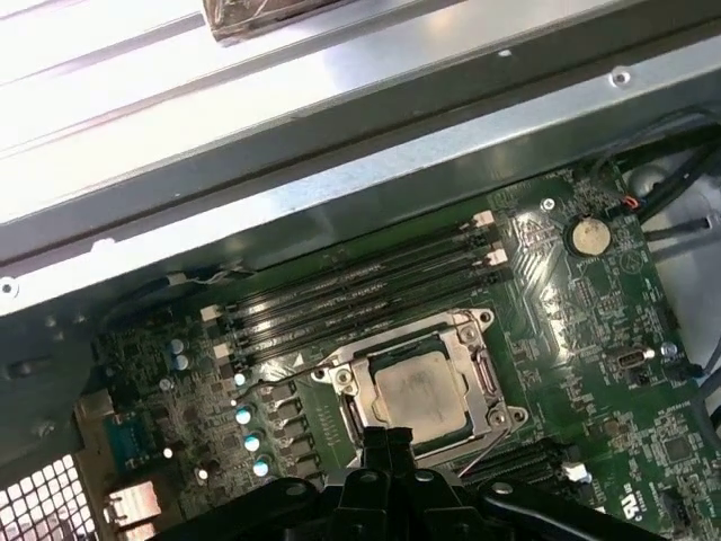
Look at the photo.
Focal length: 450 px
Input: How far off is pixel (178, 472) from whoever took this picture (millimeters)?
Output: 239
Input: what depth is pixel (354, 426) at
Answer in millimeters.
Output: 236
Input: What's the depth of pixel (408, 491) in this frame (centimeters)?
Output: 11.0
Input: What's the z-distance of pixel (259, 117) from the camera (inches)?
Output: 10.6
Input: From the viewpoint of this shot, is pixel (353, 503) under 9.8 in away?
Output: Yes
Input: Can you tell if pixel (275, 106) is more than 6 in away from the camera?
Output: Yes
